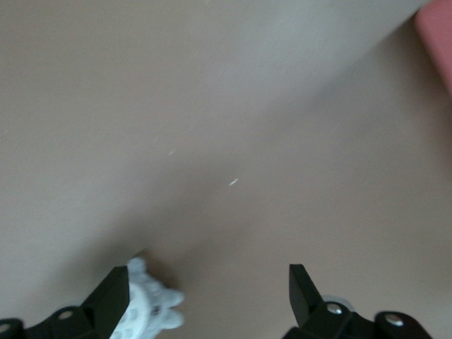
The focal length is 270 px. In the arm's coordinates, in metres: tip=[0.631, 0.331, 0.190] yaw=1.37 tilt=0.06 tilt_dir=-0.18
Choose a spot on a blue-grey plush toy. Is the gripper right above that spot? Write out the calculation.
Blue-grey plush toy: at (150, 314)
Going straight down, the gripper lands at: (217, 192)
Error right in the picture ≈ -0.080 m
Error up in the picture ≈ -0.132 m
Picture right, in the arm's axes = (cos(yaw), sin(yaw)) = (cos(1.37), sin(1.37)) = (0.199, 0.980)
Picture up, in the arm's axes = (-sin(yaw), cos(yaw)) = (-0.980, 0.199)
Move = error right · picture right + error up · picture up = -0.080 · (0.199, 0.980) + (-0.132) · (-0.980, 0.199) = (0.113, -0.105) m
Goal = tip + move = (0.631, 0.331) + (0.113, -0.105) = (0.744, 0.226) m
Distance to move = √(0.113² + (-0.105)²) = 0.154 m
Lined up (within 0.02 m)? 0.154 ≥ 0.02, so no
